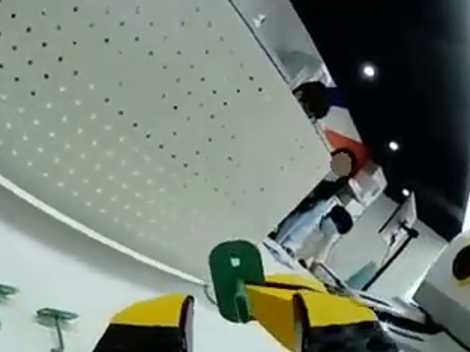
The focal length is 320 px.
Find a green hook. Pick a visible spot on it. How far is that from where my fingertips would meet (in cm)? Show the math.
Where the fingertips would meet: at (231, 268), depth ~ 12.4 cm
Green hook: at (233, 280), depth ~ 14.0 cm
Forward = object depth - fingertip depth = 14.0 - 12.4 = 1.6 cm
Right of the fingertips ~ 0.1 cm
Down from the fingertips ~ 1.3 cm
Distance = sqrt(forward**2 + right**2 + down**2) = sqrt(1.6**2 + 0.1**2 + 1.3**2) = 2.1 cm
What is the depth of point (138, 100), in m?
0.378
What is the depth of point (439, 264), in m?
0.168
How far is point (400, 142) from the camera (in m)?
4.166
